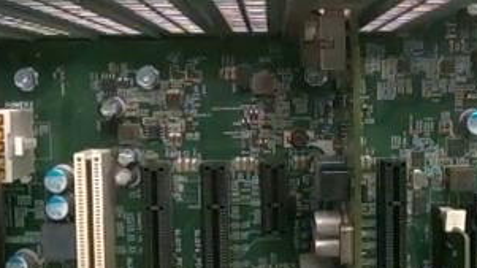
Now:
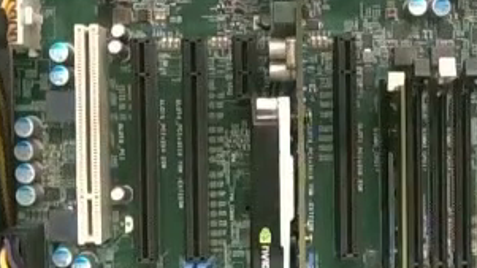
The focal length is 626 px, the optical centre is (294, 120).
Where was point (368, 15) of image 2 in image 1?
[419, 129]
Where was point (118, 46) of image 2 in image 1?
[126, 176]
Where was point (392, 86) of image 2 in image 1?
[450, 225]
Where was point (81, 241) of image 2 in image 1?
out of view
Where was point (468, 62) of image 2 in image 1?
out of view
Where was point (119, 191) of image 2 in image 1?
out of view
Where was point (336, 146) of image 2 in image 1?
out of view
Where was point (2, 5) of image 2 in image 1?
out of view
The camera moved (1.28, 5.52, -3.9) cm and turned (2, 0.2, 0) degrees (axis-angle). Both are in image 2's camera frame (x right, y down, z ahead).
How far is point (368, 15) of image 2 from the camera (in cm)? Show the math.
Same point in image 1: (419, 129)
Lens distortion: small
With the camera's turn undone = (419, 129) rotated by (-2, -0.2, 0) degrees = (417, 151)
Parallax in y = 151 - 15 = 136 px
Pixels from centre = 151 - 120 = 31 px
Depth = (focal length * move down - pixels from centre * move ahead) / parallax = (626 * 5.52 - 31 * (-3.9)) / 136 = (3455.52 - (-120.9)) / 136 = 3576.42 / 136 = 26.3 cm
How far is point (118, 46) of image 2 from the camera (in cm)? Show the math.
Same point in image 1: (126, 176)
Lens distortion: small
With the camera's turn undone = (126, 176) rotated by (-2, -0.2, 0) degrees = (123, 198)
Parallax in y = 198 - 46 = 152 px
Pixels from centre = 198 - 120 = 78 px
Depth = (focal length * move down - pixels from centre * move ahead) / parallax = (626 * 5.52 - 78 * (-3.9)) / 152 = (3455.52 - (-304.2)) / 152 = 3759.72 / 152 = 24.7 cm
